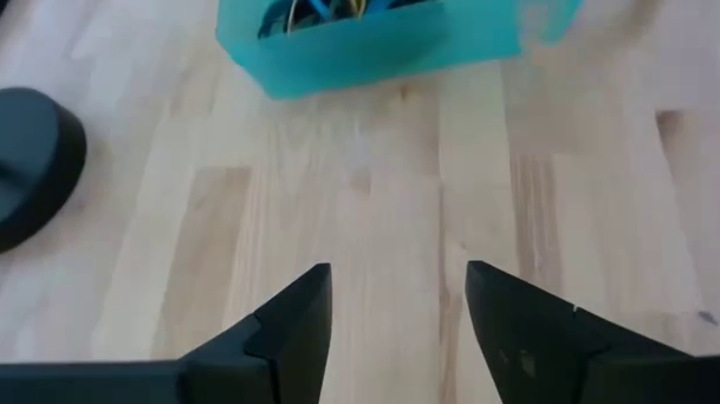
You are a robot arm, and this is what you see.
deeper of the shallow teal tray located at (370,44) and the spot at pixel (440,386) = shallow teal tray located at (370,44)
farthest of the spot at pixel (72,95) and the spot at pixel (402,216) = spot at pixel (72,95)
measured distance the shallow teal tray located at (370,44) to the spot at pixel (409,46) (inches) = 1.1
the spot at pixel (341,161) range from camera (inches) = 11.1
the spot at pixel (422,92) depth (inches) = 11.5
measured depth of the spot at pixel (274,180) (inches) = 11.2
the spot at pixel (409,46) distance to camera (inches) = 10.7
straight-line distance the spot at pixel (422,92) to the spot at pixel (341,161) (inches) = 3.2
